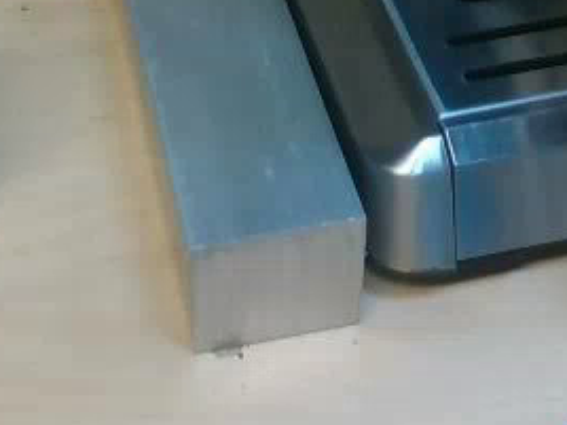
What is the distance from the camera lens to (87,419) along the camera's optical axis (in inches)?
14.33

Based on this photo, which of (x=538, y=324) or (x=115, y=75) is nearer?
(x=538, y=324)

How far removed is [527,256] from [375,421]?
0.076 meters

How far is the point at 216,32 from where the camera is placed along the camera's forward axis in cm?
38.9

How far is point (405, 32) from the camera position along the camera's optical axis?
1.255 ft

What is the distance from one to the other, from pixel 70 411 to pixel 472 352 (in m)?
0.117

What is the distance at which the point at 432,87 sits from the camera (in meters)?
0.367

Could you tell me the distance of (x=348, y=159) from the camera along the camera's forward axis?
0.367 m

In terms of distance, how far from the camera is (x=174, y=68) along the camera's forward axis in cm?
38.0

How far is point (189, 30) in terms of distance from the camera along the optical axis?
1.279ft

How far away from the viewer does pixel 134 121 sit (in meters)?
0.438

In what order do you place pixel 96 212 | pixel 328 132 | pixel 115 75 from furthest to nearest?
pixel 115 75 → pixel 96 212 → pixel 328 132

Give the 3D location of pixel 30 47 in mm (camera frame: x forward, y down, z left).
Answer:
(461, -60, 92)

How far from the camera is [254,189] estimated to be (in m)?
0.352

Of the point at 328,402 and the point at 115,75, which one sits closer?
the point at 328,402

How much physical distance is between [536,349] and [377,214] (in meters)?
0.061

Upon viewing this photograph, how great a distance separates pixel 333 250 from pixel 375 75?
0.056 meters

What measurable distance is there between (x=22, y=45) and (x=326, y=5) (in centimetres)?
12.7

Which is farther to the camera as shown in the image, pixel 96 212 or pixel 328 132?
pixel 96 212

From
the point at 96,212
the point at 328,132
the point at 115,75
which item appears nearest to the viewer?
the point at 328,132

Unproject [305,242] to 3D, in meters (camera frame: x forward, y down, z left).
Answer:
(0.349, 0.008, -0.006)

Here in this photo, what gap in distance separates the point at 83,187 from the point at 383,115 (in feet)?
0.361

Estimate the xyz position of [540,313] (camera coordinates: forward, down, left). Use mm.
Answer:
(388, 30, -75)
